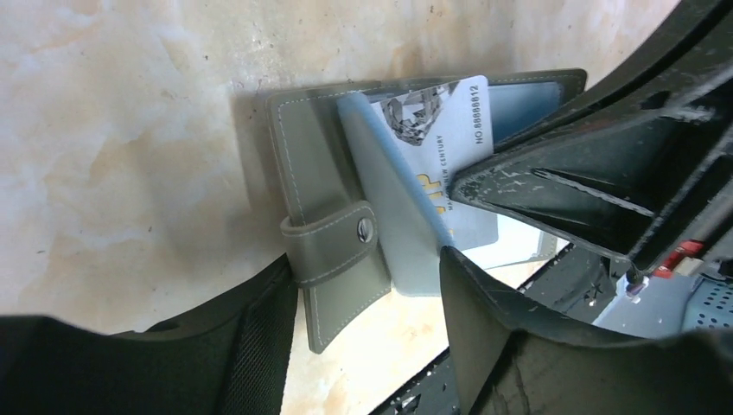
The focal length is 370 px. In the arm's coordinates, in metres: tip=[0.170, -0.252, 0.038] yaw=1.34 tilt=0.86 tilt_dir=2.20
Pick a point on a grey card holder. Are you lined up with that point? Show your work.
Grey card holder: at (329, 228)
Going straight down, the gripper lands at: (372, 256)
Error right in the picture ≈ -0.023 m
Error up in the picture ≈ 0.017 m
Picture right, in the arm's axes = (cos(yaw), sin(yaw)) = (cos(1.34), sin(1.34)) = (0.229, 0.973)
Picture up, in the arm's axes = (-sin(yaw), cos(yaw)) = (-0.973, 0.229)
Move = error right × picture right + error up × picture up = -0.023 × (0.229, 0.973) + 0.017 × (-0.973, 0.229) = (-0.022, -0.018) m
Goal = tip + move = (0.170, -0.252) + (-0.022, -0.018) = (0.148, -0.270) m
Distance to move = √((-0.022)² + (-0.018)²) = 0.028 m
Lined up (within 0.02 m)? 0.028 ≥ 0.02, so no
